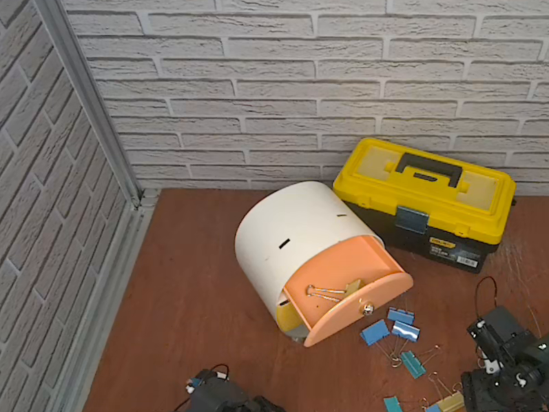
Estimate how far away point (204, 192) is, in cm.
124.9
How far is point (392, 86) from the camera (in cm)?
103.5
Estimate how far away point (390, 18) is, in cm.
93.2
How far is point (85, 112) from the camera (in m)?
1.046
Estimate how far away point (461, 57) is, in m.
0.991
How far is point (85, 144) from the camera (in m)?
1.052
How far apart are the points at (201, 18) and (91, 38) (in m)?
0.228
